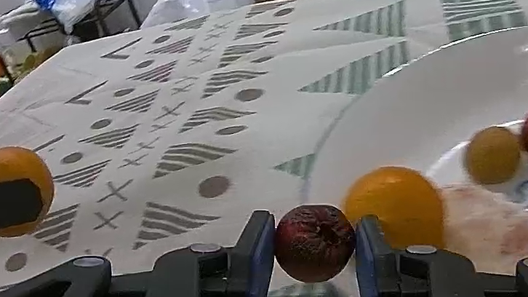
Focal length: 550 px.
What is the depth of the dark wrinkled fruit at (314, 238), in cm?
13.4
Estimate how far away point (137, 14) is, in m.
1.946
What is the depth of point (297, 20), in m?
0.462
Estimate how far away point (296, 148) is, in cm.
29.9
